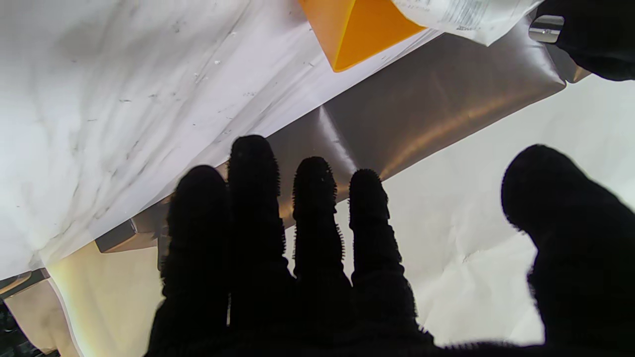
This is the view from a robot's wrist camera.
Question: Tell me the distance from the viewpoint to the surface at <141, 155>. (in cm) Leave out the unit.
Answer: 28.4

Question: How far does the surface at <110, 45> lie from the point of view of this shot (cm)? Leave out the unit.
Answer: 15.1

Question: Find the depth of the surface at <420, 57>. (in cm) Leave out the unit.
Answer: 49.6

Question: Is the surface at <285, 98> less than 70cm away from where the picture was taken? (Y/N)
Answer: Y

